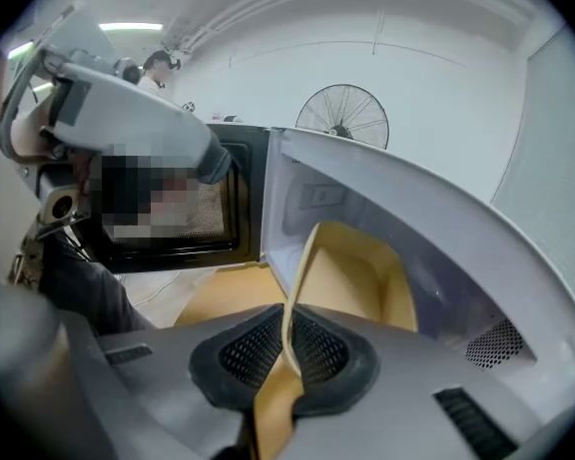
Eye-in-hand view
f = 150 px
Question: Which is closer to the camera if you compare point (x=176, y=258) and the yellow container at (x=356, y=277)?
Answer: The yellow container at (x=356, y=277)

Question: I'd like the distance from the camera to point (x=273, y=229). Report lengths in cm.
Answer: Roughly 25.0 cm

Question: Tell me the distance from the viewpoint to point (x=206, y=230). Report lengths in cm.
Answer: Roughly 23.1 cm

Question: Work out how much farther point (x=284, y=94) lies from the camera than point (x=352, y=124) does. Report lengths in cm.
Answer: Roughly 52.6 cm

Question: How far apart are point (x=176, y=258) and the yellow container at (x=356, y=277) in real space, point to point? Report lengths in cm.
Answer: Roughly 27.6 cm

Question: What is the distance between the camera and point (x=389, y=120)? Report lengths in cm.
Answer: Roughly 99.2 cm

